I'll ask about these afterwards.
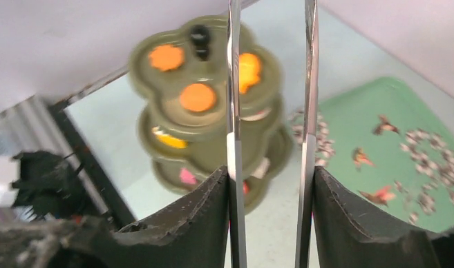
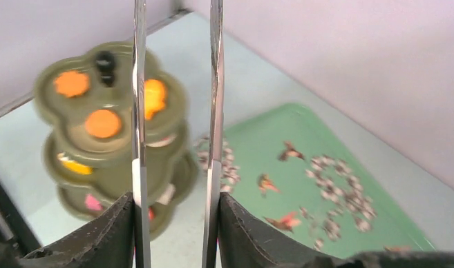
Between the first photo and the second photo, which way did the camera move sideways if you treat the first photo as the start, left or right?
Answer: right
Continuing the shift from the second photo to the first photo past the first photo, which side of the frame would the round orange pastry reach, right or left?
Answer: right
